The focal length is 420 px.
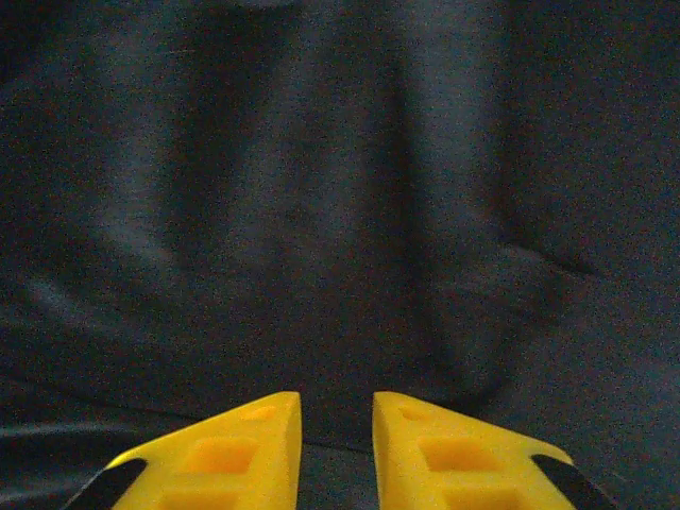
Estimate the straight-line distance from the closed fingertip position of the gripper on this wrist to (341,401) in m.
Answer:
0.07

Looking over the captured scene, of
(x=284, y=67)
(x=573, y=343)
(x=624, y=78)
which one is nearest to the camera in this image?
(x=284, y=67)

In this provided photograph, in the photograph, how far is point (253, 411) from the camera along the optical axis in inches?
3.13

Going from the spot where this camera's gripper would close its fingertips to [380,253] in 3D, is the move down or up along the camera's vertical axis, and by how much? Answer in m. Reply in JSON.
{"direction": "up", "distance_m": 0.036}

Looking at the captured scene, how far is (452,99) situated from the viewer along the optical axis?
0.13 meters

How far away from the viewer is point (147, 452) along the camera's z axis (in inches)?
2.55

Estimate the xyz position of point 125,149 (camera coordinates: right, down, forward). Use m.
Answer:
(-0.059, -0.031, 0.118)

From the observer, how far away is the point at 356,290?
147 mm

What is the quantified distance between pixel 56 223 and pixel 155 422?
0.08 metres

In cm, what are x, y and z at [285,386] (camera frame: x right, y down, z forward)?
(-1.8, 4.8, 15.4)

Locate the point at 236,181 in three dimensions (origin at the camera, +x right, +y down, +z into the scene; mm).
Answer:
(-30, -23, 127)

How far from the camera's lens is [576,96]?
0.14m

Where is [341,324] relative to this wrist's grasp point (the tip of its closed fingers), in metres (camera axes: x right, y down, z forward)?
(0.002, -0.011, 0.057)

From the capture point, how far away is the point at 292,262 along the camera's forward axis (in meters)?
0.14

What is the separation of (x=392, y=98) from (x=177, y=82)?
63 mm

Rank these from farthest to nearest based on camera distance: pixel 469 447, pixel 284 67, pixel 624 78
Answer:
pixel 624 78 > pixel 284 67 > pixel 469 447

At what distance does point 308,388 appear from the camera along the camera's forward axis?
0.510 ft

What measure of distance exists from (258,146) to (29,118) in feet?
0.20

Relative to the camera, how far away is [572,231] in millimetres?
157

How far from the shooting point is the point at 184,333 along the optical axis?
138mm

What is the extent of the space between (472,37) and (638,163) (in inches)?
3.23

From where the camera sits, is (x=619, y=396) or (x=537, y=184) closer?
(x=537, y=184)

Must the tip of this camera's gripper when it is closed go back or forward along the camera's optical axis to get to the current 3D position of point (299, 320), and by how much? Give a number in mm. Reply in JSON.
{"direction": "forward", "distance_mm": 53}

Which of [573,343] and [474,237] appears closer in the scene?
[474,237]

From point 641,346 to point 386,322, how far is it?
125 mm

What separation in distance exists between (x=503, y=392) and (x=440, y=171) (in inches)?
4.01
